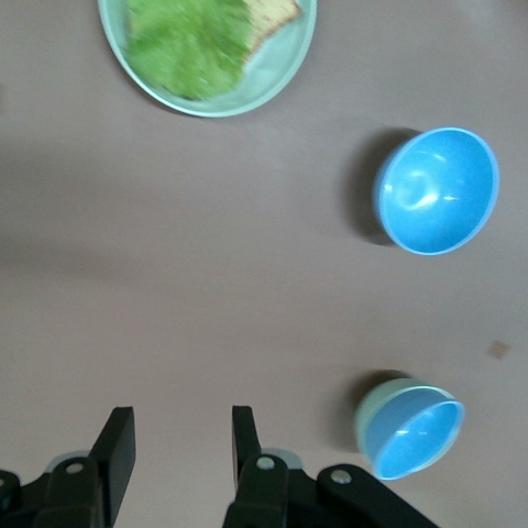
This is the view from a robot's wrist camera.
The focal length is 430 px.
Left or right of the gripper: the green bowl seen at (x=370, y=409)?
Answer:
right
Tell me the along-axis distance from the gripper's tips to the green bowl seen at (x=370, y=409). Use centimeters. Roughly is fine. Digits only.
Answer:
36
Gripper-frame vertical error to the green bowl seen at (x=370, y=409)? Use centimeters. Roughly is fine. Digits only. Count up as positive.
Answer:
-15
